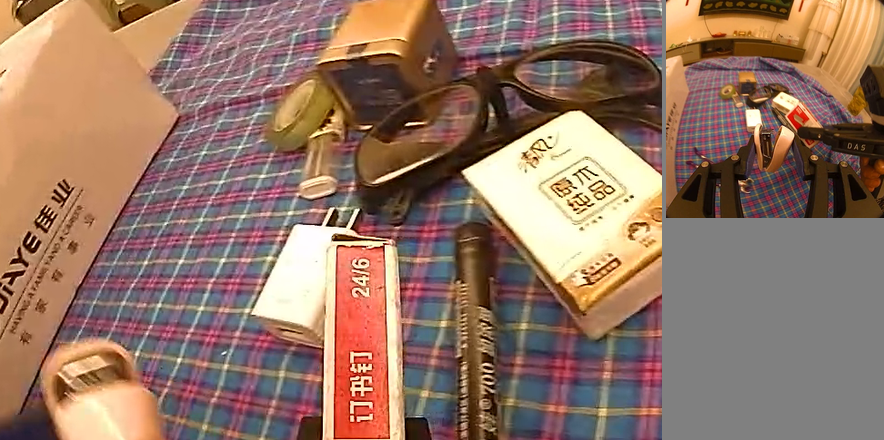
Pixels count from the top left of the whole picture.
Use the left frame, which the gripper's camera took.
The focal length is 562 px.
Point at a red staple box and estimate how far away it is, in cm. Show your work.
Location: (361, 401)
Edge pixels: (322, 415), (404, 414)
Size in pixels = √((404 − 322)² + (415 − 414)²) = 82 px
True size ≈ 1.5 cm
Depth = focal length × true size ÷ size in pixels = 562 × 1.5 ÷ 82 = 10.3 cm
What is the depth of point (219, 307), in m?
0.247
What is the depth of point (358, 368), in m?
0.103
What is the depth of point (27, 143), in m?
0.271
